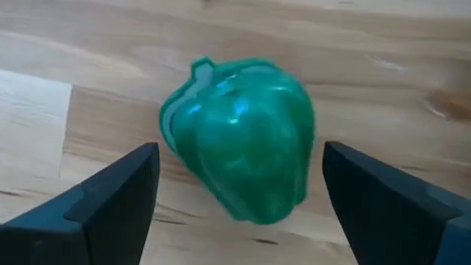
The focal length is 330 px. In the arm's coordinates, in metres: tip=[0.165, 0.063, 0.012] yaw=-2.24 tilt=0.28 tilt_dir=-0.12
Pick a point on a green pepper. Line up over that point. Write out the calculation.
Green pepper: at (240, 136)
Going straight down, the gripper lands at: (244, 157)
Gap right in the picture ~ 0.000 m
Gap up in the picture ~ 0.010 m
Picture right, in the arm's axes = (cos(yaw), sin(yaw)) = (cos(-2.24), sin(-2.24)) = (-0.620, -0.784)
Picture up, in the arm's axes = (-sin(yaw), cos(yaw)) = (0.784, -0.620)
Move = gap right * picture right + gap up * picture up = 0.000 * (-0.620, -0.784) + 0.010 * (0.784, -0.620) = (0.008, -0.006) m
New position = tip + move = (0.165, 0.063) + (0.008, -0.006) = (0.173, 0.057) m
Length of the move = sqrt(0.008**2 + (-0.006)**2) = 0.010 m
Lined up before the move (within 0.02 m)? 0.010 < 0.02, so yes
